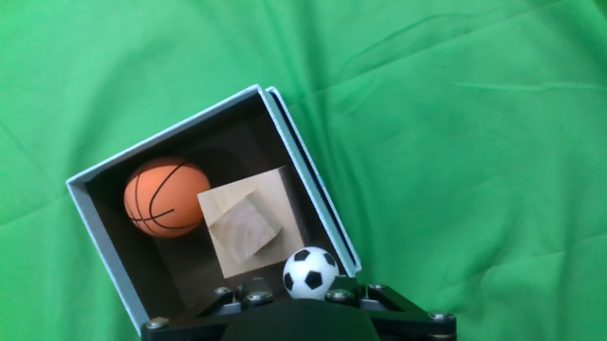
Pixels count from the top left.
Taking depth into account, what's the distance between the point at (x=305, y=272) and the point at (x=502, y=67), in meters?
0.22 meters

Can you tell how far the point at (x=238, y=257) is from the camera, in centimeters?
26 centimeters

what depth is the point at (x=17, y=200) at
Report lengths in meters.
0.37 meters

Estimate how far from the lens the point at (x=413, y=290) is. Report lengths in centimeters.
34 centimeters

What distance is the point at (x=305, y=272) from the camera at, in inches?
10 inches

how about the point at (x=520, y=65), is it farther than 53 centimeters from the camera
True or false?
False

